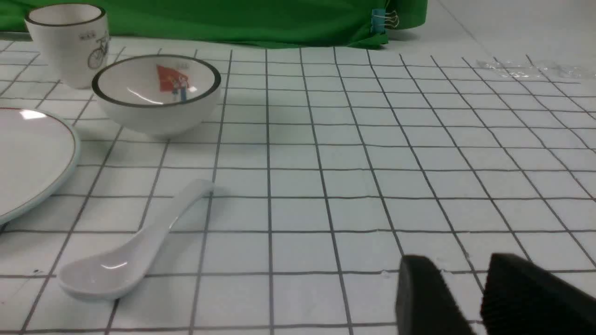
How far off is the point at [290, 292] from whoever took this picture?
0.287 meters

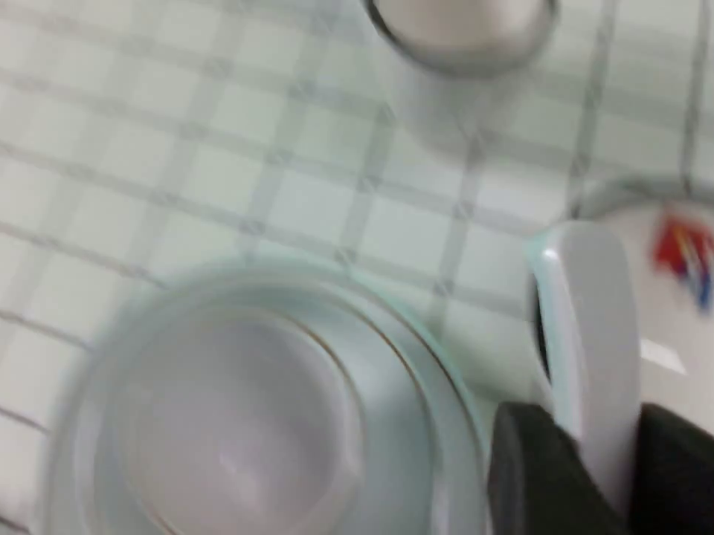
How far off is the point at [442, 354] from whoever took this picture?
0.321 meters

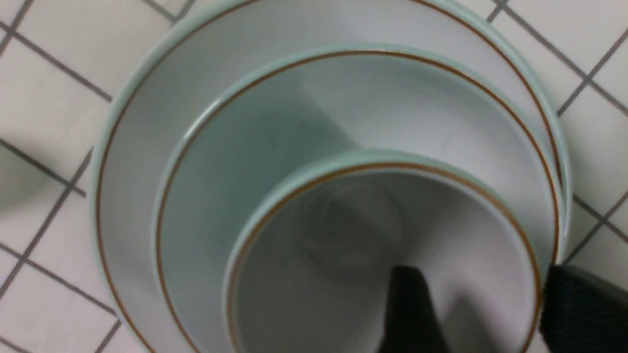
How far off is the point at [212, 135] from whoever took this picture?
0.185 meters

